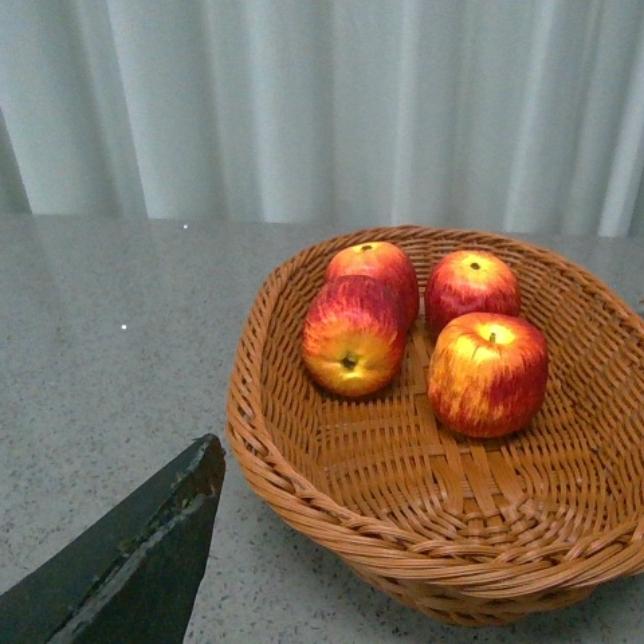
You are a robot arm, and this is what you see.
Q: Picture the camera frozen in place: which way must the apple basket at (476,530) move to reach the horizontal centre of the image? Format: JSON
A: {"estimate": "left"}
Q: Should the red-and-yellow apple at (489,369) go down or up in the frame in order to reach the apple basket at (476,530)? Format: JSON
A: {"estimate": "down"}
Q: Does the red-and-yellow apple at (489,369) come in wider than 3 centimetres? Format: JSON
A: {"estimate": true}
